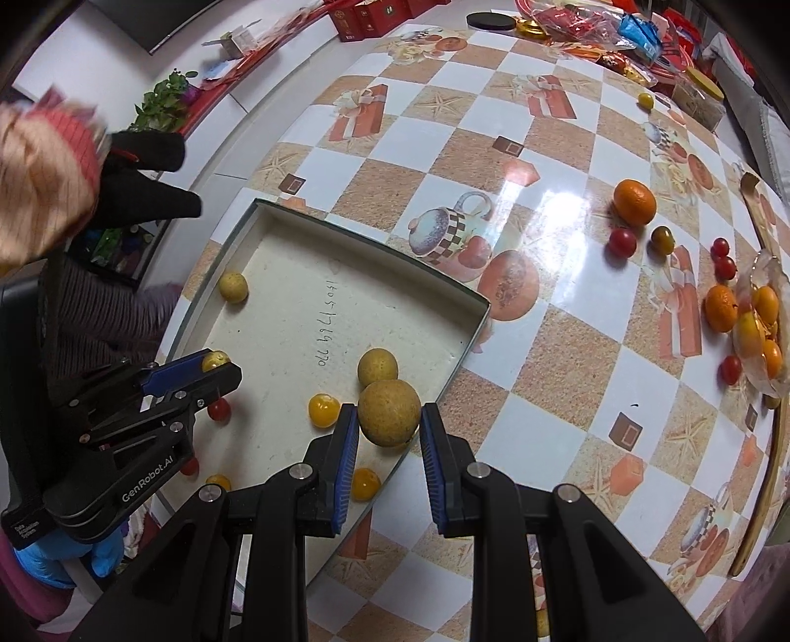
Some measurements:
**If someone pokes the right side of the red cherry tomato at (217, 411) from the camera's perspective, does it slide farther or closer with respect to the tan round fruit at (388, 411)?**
Farther.

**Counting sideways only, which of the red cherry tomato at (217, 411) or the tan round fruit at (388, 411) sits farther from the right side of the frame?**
The red cherry tomato.

